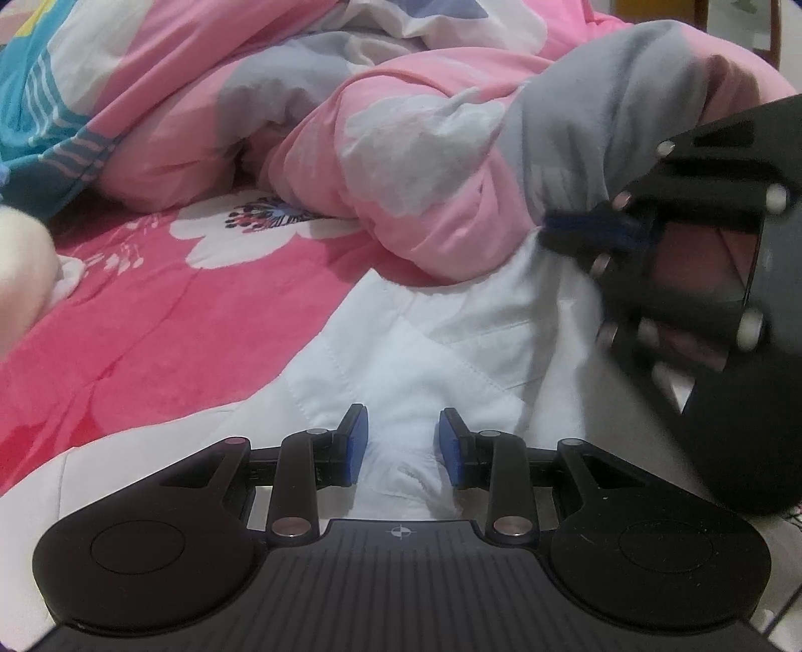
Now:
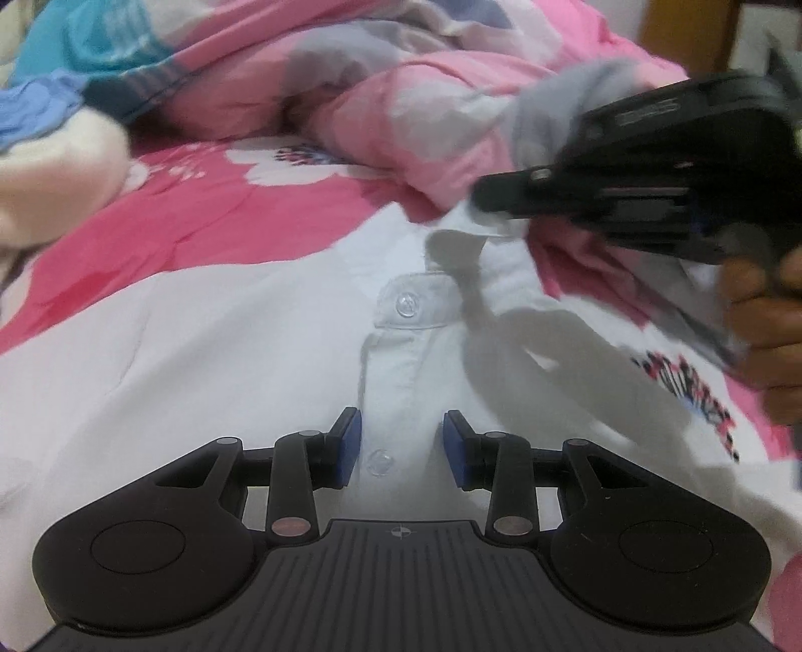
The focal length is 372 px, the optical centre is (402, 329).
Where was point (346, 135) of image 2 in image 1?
[301, 183]
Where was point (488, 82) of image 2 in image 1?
[470, 85]
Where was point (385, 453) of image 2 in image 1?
moved
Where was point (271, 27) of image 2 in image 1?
[193, 66]
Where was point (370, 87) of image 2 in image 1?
[318, 117]
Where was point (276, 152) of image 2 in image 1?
[228, 215]
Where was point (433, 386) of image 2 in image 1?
hidden
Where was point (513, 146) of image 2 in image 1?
[522, 175]
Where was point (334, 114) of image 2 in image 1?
[285, 159]
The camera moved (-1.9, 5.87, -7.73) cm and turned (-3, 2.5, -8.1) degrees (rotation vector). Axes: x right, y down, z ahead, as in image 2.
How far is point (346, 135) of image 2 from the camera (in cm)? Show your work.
Same point in image 1: (301, 183)
Lens distortion: too large to triangulate
Depth by eye ≈ 36.2 cm
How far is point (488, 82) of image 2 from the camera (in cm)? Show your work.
Same point in image 1: (470, 85)
Lens distortion: too large to triangulate
Depth by eye ≈ 26.6 cm
